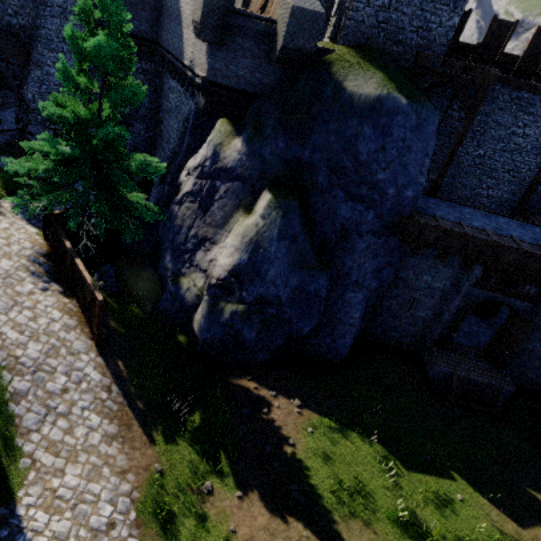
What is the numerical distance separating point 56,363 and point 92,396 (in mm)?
1540

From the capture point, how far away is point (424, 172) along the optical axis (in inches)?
693

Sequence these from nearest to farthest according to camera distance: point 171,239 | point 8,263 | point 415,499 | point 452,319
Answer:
point 415,499 → point 8,263 → point 171,239 → point 452,319

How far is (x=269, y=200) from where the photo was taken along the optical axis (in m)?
15.7

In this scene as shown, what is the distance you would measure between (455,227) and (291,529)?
40.4 ft

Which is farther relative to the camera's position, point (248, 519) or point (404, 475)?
point (404, 475)

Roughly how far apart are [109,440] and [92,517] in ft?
6.81

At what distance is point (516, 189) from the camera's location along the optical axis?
76.0 feet

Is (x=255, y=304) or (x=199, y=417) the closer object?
(x=199, y=417)

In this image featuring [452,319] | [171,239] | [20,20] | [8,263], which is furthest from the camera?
[20,20]

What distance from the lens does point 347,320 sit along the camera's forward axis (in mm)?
17477

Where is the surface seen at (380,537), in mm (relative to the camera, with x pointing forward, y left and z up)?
(11720, -2953, -7356)

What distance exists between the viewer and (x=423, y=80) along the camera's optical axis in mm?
19921

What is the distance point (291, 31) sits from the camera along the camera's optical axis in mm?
15737

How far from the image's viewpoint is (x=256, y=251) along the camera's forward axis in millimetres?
15624

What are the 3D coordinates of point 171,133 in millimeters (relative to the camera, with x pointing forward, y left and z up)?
(24542, 5837, 7795)

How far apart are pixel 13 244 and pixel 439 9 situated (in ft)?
61.9

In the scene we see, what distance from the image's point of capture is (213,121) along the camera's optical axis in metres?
18.8

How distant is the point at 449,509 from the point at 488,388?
6520mm

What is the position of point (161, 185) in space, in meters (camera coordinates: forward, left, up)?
(20.46, 5.36, 4.06)

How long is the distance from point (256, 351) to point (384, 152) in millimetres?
8633

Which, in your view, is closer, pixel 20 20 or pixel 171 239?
pixel 171 239

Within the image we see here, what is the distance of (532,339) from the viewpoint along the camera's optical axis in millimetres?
18931
